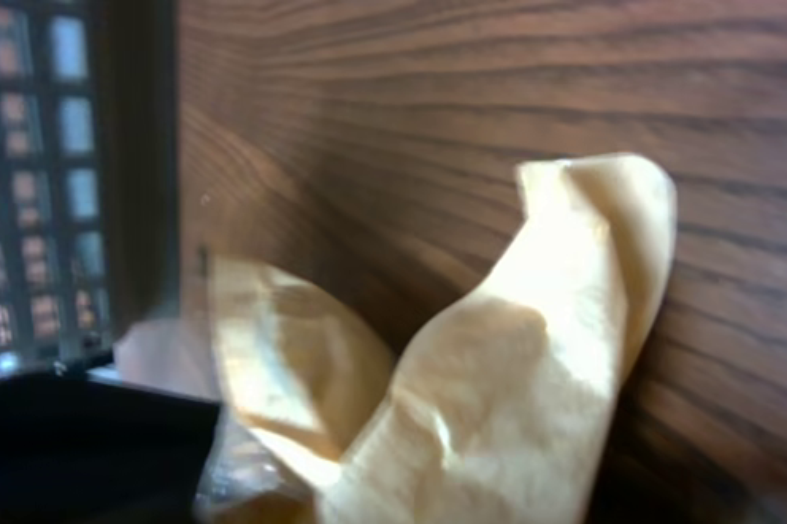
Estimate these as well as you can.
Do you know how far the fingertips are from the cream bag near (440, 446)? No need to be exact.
0.02 m

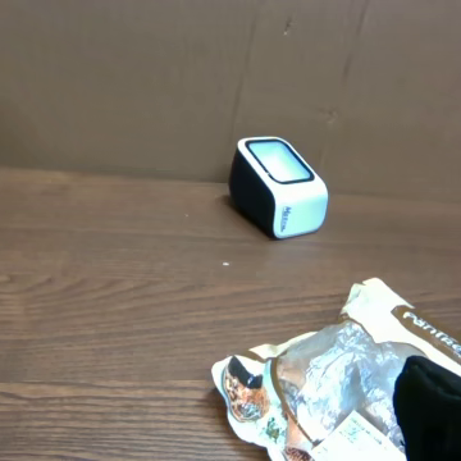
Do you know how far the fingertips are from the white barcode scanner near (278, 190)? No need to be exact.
0.42 m

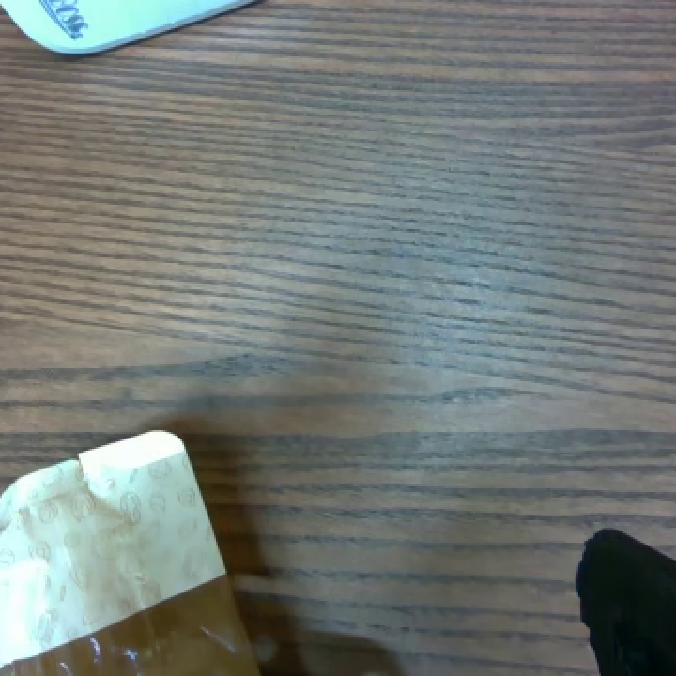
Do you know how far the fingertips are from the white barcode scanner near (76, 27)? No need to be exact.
0.18 m

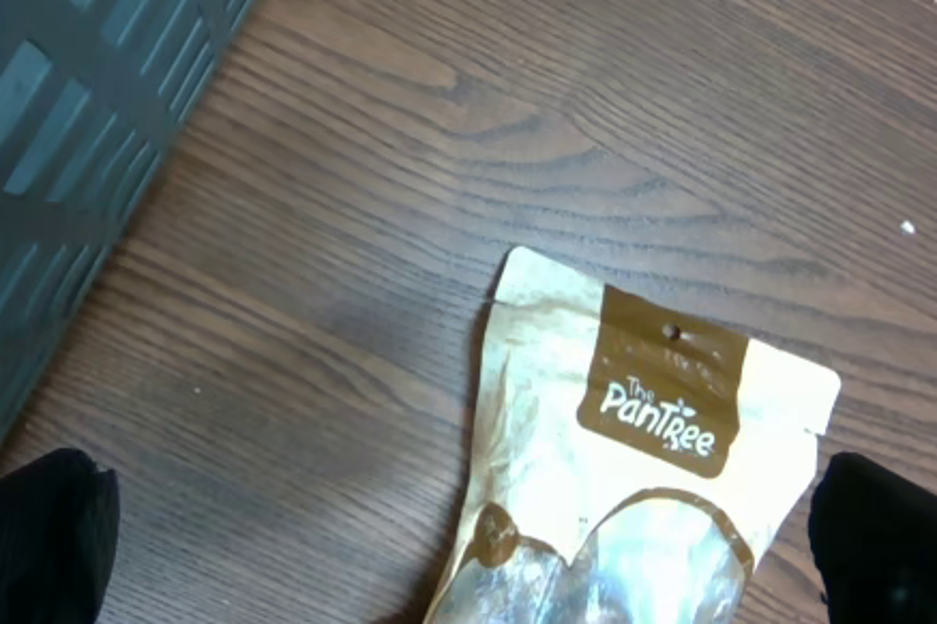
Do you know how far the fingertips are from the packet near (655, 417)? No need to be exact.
0.20 m

